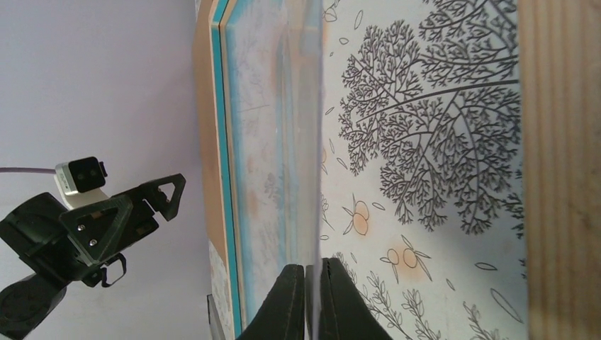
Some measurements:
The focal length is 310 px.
What distance is the surface at [352, 236] from the camera at in mm? A rough figure will do. Answer: The photo places the surface at [352, 236] at a depth of 138 mm.
Tell me how far into the scene the surface at [86, 103] sits, measured from the camera. Use mm. A rough figure will do. Answer: The distance from the camera to the surface at [86, 103] is 590 mm.
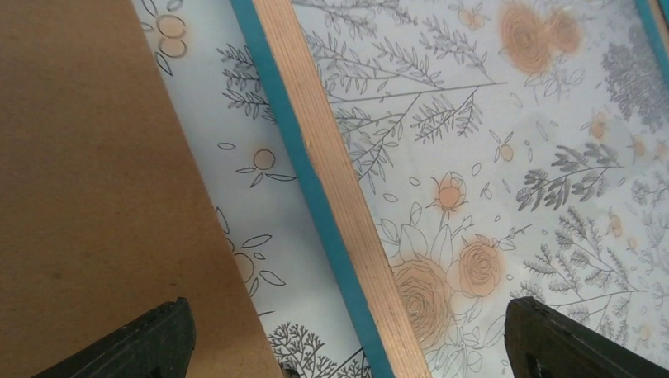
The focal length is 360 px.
What distance is the surface at [614, 11] from the camera at in mm? A rough figure will do. Answer: The photo places the surface at [614, 11] at a depth of 261 mm.
Tell me how far into the scene the surface at [203, 284] sits, measured from the camera. Use mm. A rough figure will do. Answer: The distance from the camera to the surface at [203, 284] is 117 mm.
